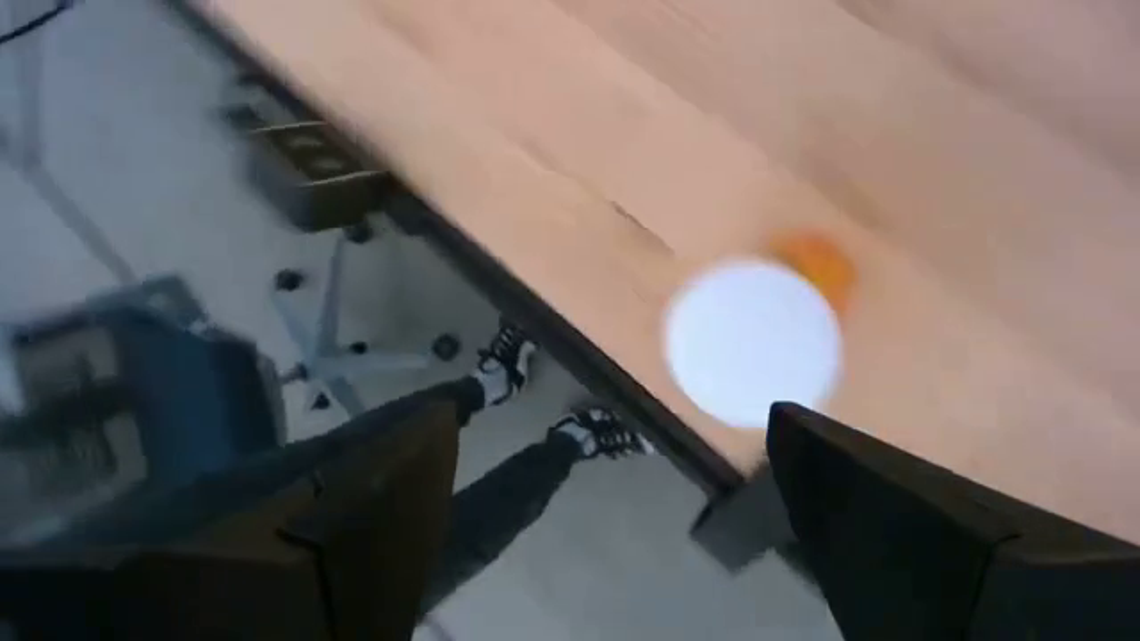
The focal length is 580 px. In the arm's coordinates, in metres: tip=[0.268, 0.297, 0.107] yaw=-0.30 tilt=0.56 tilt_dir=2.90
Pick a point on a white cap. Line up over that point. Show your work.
White cap: at (754, 340)
Where the gripper would land: (710, 332)
Gap right in the image ≈ 0.012 m
Gap up in the image ≈ -0.001 m
Image right, in the arm's axes = (cos(yaw), sin(yaw)) = (cos(-0.30), sin(-0.30)) = (0.955, -0.296)
Image up, in the arm's axes = (-sin(yaw), cos(yaw)) = (0.296, 0.955)
Move = gap right * image right + gap up * image up = 0.012 * (0.955, -0.296) + (-0.001) * (0.296, 0.955) = (0.011, -0.005) m
New position = tip + move = (0.268, 0.297) + (0.011, -0.005) = (0.279, 0.292) m
Distance to move = sqrt(0.011^2 + (-0.005)^2) = 0.012 m
Lined up already (within 0.02 m)? 0.012 < 0.02, so yes
